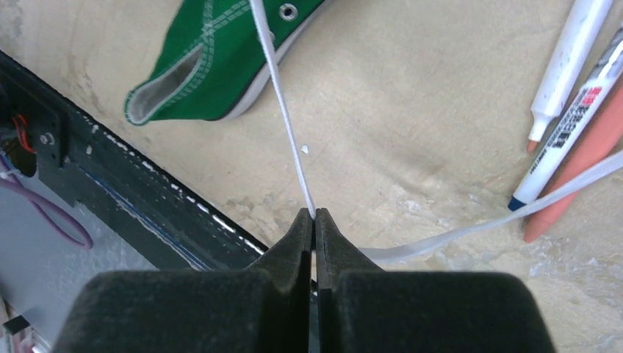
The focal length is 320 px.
[request] How far does the camera sit from the spot at x=504, y=31?
(A) 1.1 in
(B) 2.0 in
(C) 3.5 in
(D) 6.0 in
[reply] D
[request] please estimate depth for the spot at x=236, y=318
(A) 0.7 in
(B) 1.2 in
(C) 0.4 in
(D) 0.2 in
[reply] B
[request] dist the spot at x=583, y=34 to the spot at x=304, y=231?
(A) 11.2 in
(B) 5.6 in
[reply] B
